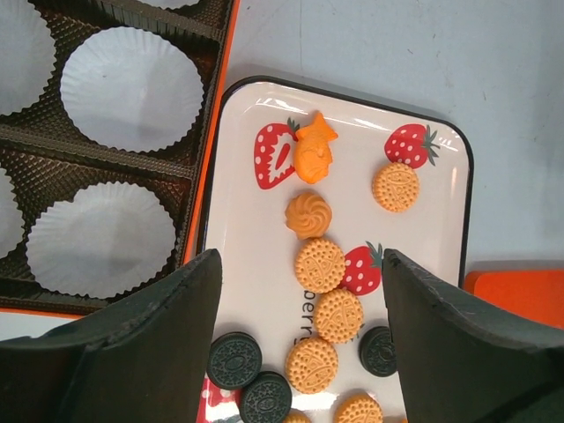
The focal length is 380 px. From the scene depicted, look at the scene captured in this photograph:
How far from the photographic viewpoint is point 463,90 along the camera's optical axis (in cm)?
40.0

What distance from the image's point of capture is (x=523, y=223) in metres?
0.42

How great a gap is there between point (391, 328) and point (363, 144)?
25.6 cm

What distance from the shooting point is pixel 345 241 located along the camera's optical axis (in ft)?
1.16

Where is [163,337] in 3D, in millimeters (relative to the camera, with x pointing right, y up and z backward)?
(-27, -29, -90)

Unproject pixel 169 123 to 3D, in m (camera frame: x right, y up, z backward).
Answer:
(-0.090, 0.071, -0.312)

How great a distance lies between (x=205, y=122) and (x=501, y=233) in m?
0.34

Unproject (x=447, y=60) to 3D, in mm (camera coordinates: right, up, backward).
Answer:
(177, 162, -394)

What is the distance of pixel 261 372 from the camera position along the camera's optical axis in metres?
0.32

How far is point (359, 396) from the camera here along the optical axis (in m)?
0.35

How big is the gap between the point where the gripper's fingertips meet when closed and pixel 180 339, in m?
0.06

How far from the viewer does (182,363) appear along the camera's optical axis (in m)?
0.10

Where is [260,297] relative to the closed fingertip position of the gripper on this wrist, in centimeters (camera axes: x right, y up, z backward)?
(-2.6, -5.6, -17.8)

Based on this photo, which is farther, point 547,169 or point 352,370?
point 547,169

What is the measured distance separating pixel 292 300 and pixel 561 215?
0.36 meters

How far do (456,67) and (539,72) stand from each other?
12.6 centimetres

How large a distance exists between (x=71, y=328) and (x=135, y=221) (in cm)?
23.1

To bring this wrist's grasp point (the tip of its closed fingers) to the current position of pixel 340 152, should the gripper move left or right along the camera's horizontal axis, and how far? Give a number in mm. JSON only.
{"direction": "right", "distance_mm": 48}

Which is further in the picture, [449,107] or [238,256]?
[449,107]

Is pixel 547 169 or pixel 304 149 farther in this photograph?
pixel 547 169

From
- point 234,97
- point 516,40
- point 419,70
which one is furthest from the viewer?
point 516,40

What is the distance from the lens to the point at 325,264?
0.33 meters

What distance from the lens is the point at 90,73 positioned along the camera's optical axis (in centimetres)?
29.6

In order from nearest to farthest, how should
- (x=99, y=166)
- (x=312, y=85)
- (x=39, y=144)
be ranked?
(x=39, y=144), (x=99, y=166), (x=312, y=85)

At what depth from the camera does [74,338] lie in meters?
0.07

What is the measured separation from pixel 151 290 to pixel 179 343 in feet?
0.05

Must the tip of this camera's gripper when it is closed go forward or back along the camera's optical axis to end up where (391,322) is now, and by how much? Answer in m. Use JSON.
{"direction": "back", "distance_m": 0.018}
